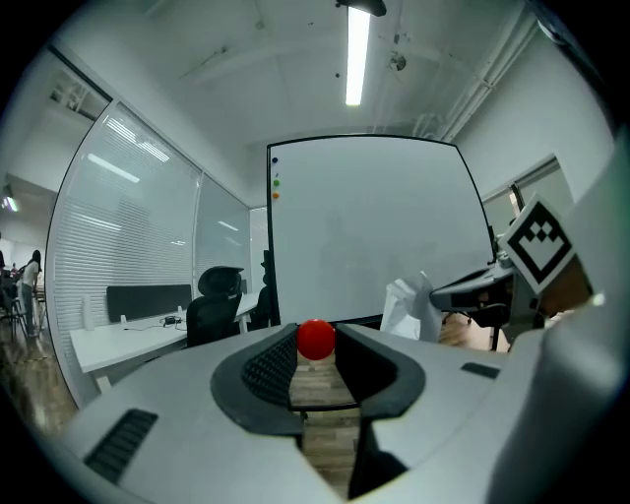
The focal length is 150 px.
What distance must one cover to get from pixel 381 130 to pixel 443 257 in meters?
3.085

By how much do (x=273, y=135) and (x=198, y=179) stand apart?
1.742 meters

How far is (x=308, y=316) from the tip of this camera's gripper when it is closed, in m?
0.494

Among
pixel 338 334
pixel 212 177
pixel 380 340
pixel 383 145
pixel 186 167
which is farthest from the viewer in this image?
pixel 212 177

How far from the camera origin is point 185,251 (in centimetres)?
131.5

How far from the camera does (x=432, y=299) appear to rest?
178 mm

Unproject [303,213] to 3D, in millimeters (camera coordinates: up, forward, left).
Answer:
(166, 617, 45)

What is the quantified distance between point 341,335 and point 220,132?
10.166ft

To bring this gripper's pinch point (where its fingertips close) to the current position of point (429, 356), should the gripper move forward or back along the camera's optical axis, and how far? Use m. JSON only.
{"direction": "back", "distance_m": 0.057}

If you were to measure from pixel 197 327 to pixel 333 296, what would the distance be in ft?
2.153

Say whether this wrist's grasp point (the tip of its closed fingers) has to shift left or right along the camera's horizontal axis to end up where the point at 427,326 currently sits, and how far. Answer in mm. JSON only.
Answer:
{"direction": "right", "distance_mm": 158}

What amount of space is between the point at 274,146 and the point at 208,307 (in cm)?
90.1

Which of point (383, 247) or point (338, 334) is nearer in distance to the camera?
point (338, 334)

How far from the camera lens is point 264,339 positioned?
0.264ft

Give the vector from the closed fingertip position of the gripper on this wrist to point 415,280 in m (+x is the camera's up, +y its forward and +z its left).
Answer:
(0.013, 0.076, -0.137)

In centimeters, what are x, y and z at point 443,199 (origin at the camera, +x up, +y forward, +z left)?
(26.5, 58.4, -64.7)

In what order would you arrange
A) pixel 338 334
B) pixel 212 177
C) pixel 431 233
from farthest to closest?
pixel 212 177, pixel 431 233, pixel 338 334

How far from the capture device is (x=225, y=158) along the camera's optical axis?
2.056 m

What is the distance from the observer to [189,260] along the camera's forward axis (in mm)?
1355

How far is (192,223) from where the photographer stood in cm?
143.2

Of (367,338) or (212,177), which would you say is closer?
(367,338)

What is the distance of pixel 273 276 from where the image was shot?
23.08 inches

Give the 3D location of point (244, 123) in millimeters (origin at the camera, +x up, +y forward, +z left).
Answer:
(2280, 1996, 1232)

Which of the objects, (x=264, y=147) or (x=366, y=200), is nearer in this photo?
(x=366, y=200)

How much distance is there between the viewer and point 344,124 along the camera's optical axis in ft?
7.440

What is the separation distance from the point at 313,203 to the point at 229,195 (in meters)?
2.245

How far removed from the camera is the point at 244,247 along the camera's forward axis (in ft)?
8.491
